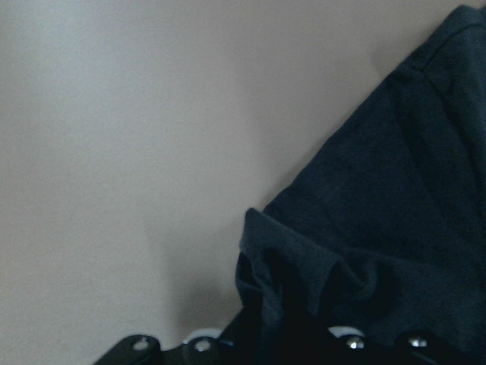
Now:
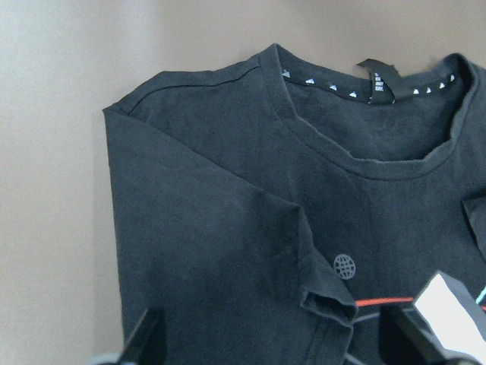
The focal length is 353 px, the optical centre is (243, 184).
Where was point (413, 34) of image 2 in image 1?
out of view
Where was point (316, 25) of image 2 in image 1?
out of view
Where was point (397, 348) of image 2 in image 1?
on the gripper
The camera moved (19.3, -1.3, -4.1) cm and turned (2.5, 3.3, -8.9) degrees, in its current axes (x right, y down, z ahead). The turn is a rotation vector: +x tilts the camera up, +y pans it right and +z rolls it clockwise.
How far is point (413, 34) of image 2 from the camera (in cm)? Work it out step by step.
Match in image 1: out of view, so can't triangulate
Depth ~ 35.1 cm
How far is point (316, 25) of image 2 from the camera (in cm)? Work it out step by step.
Match in image 1: out of view, so can't triangulate
Depth ~ 32.4 cm
